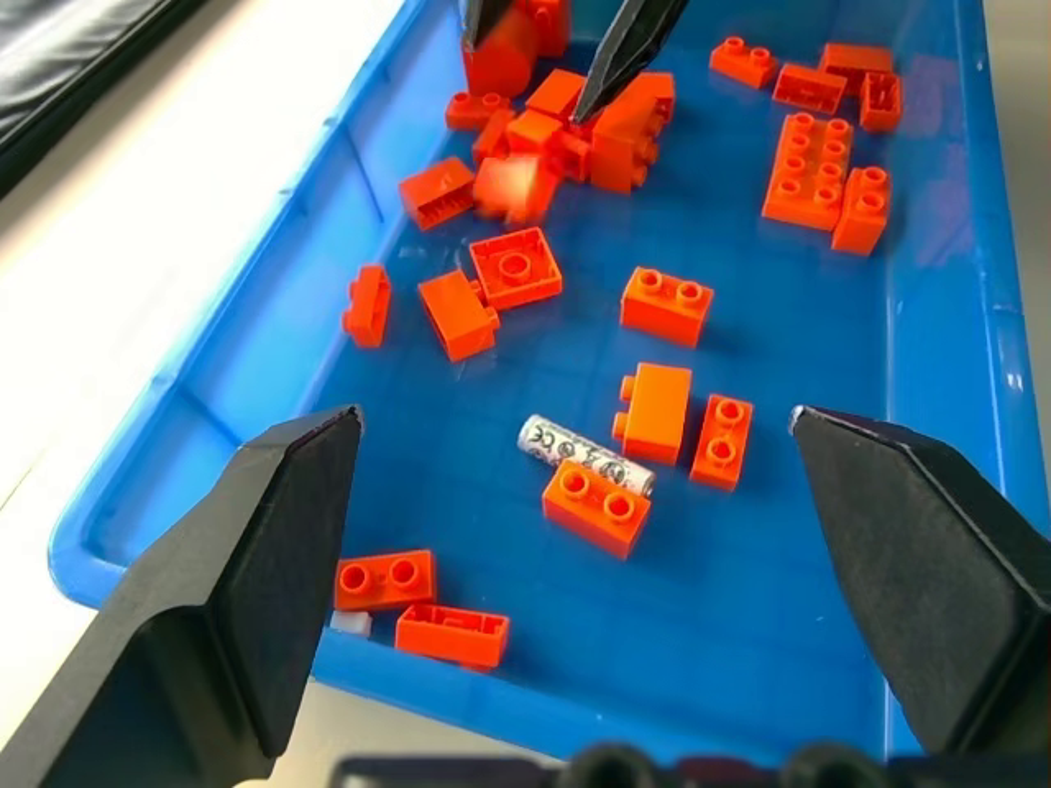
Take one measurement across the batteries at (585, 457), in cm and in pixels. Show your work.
Physical size ≈ 4.6 cm
Opposite edges: (521, 429), (650, 485)
Size in the image = sqrt((650 - 521)^2 + (485 - 429)^2) = 141 px
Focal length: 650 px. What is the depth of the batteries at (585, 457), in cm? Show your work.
Distance from the camera = focal length * physical size / size in the image = 650 * 4.6 / 141 = 21.2 cm
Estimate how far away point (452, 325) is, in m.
0.235
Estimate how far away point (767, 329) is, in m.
0.241
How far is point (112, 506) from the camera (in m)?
0.163
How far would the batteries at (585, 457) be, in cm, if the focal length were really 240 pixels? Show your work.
Distance from the camera = focal length * physical size / size in the image = 240 * 4.6 / 141 = 7.8 cm
